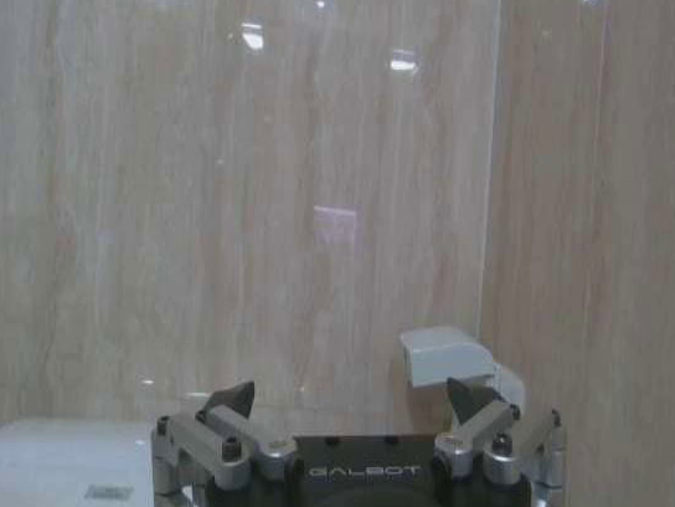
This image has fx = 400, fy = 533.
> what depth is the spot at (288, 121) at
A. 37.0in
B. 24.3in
B.
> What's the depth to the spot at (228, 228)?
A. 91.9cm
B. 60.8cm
B.
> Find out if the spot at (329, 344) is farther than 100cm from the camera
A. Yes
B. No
B.
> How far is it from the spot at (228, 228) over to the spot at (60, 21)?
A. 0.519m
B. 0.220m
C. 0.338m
C.
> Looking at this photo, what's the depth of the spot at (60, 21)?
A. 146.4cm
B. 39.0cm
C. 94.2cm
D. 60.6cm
D.
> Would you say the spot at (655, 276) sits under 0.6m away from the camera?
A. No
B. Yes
B.
